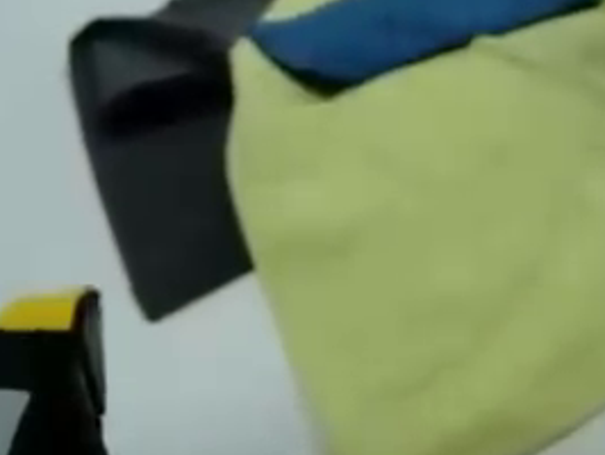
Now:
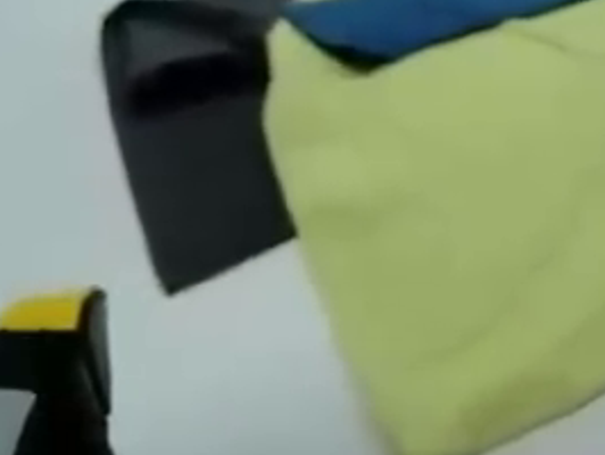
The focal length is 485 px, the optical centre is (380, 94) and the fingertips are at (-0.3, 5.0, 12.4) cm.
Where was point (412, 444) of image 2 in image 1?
out of view
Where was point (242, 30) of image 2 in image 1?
[209, 51]
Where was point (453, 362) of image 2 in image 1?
[414, 401]
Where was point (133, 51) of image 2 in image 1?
[101, 73]
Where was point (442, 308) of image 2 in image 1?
[403, 344]
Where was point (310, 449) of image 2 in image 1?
out of view
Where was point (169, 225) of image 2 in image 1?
[141, 250]
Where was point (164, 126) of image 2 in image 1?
[133, 149]
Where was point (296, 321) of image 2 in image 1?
[256, 358]
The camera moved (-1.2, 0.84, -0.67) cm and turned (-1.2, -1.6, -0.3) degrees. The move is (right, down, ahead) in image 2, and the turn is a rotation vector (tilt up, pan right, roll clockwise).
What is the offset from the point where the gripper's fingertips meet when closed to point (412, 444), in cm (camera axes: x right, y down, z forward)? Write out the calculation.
Same point in image 1: out of view, so can't triangulate
Depth by eye ≈ 14.1 cm
Right of the camera ≈ 1.2 cm
Down from the camera ≈ 12.6 cm
Offset = (right, down, depth) - fingertips = (1.2, 12.6, 14.1) - (-0.3, 5.0, 12.4) = (1.5, 7.6, 1.7) cm
If I closed now, would that point be between the fingertips? no
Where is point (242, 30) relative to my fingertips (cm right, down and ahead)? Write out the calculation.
Same point in image 1: (209, 51)
Lens distortion: too large to triangulate
Depth by eye ≈ 31.9 cm
Right of the camera ≈ -9.4 cm
Down from the camera ≈ -4.3 cm
Offset = (right, down, depth) - fingertips = (-9.4, -4.3, 31.9) - (-0.3, 5.0, 12.4) = (-9.1, -9.3, 19.5) cm
If I closed now, would that point be between the fingertips? no
